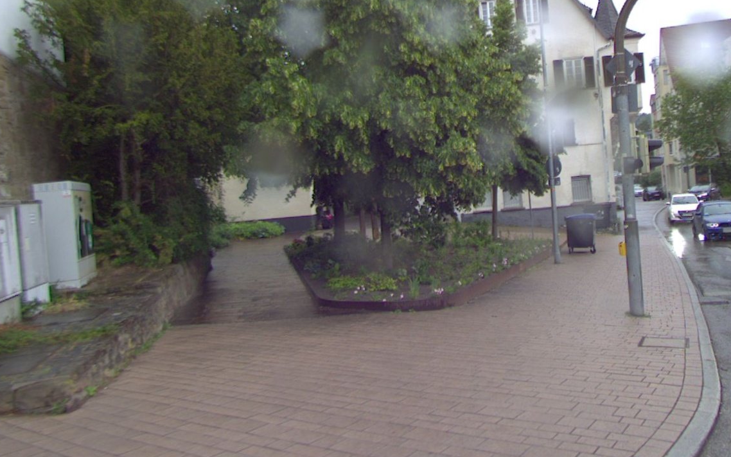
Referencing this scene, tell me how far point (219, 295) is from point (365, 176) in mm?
3636

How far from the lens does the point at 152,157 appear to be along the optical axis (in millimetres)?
12557

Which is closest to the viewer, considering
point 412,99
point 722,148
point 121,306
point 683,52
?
point 121,306

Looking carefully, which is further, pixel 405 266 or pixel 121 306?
pixel 405 266

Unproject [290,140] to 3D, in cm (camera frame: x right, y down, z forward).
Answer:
(-128, -148, 1126)

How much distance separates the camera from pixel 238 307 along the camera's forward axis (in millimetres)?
11502

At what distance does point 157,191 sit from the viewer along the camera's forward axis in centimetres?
1253

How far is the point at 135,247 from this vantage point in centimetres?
1205

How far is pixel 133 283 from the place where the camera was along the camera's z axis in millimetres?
9959

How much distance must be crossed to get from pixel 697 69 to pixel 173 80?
57651mm

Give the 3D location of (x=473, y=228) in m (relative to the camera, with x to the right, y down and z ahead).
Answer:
(3.46, 0.00, 20.10)

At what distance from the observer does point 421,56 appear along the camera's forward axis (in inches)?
457

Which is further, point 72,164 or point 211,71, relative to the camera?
point 72,164

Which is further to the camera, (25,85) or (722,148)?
(722,148)

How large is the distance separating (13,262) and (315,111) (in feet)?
16.9

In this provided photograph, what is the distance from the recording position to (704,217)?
2421 cm

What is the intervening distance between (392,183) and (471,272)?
9.00 feet

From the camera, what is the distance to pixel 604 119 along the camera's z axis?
29869 millimetres

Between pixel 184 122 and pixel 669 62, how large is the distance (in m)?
70.0

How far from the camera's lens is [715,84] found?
54.7 metres

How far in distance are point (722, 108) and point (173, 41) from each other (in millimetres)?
59459

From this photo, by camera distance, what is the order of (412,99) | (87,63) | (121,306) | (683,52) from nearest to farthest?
(121,306)
(412,99)
(87,63)
(683,52)

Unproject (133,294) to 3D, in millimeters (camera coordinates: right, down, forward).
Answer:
(-3365, 921, 9889)
